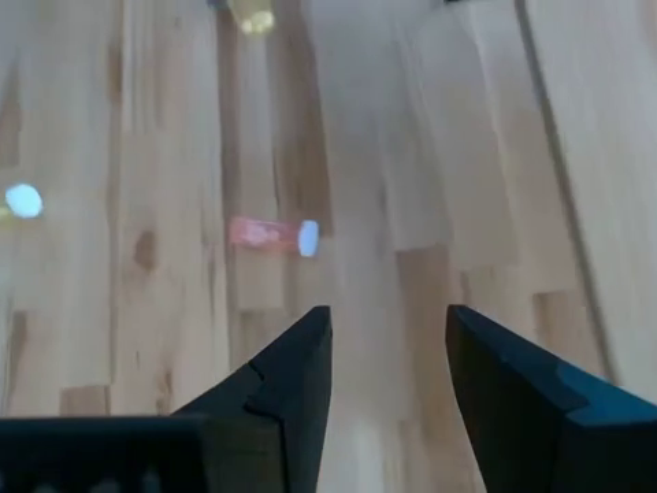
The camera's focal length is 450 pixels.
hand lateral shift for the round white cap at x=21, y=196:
27.9 cm to the left
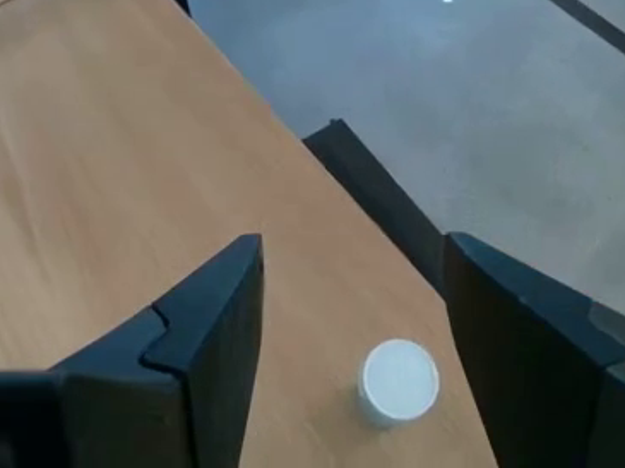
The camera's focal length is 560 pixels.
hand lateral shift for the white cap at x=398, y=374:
2.0 cm to the right
